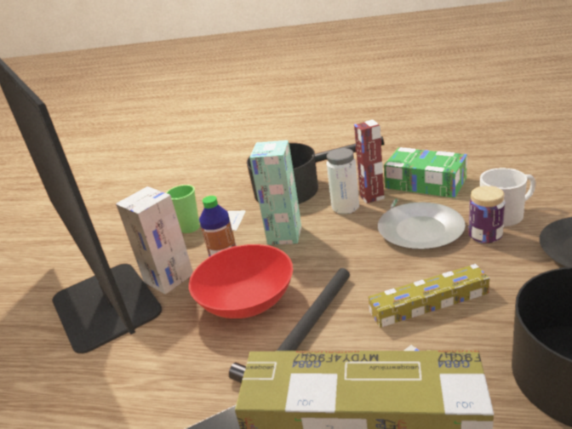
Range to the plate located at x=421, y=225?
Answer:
Close to 111.3 cm.
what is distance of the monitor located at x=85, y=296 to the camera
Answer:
Around 106.1 cm.
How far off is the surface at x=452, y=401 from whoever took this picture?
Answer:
38.8 cm.
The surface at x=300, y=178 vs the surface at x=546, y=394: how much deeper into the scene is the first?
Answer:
The surface at x=300, y=178 sits 55.8 cm further back.
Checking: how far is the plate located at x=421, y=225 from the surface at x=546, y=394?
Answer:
About 48.2 cm.
